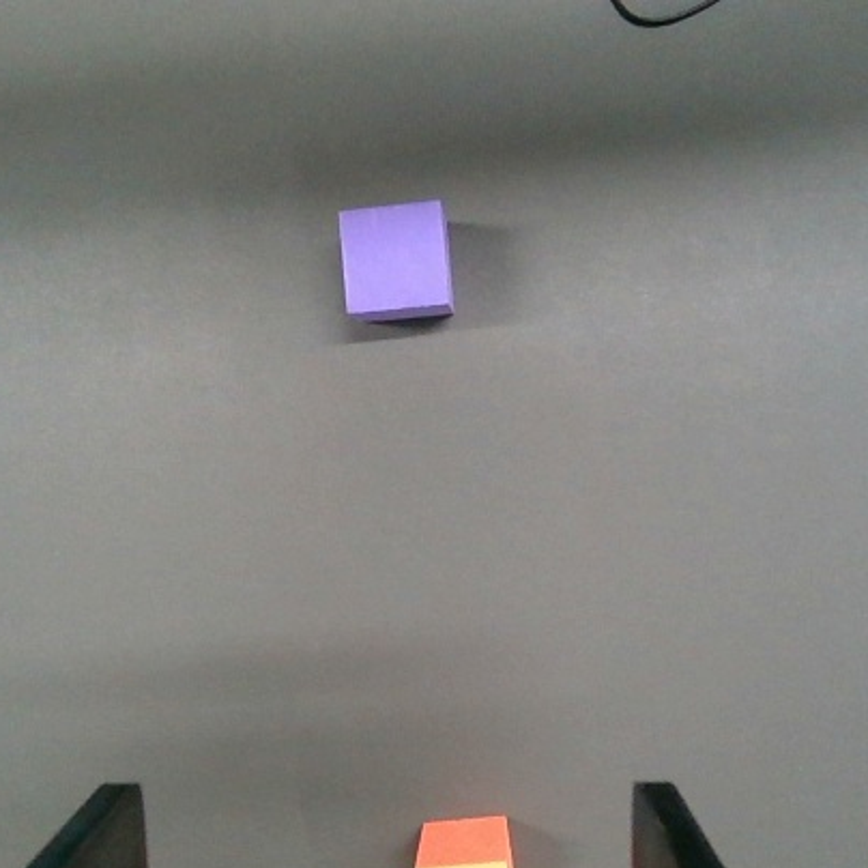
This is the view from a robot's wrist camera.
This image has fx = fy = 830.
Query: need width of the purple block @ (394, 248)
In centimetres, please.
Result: 6.2
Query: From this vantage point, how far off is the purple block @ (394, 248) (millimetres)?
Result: 495
